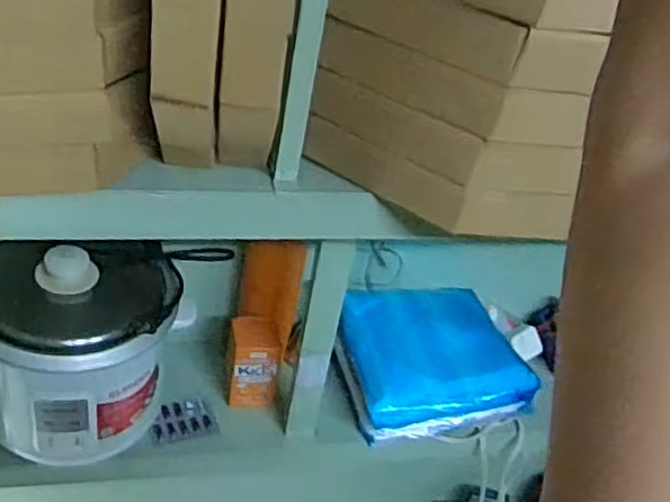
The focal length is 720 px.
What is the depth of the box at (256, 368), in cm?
95.6
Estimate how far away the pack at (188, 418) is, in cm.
95.6
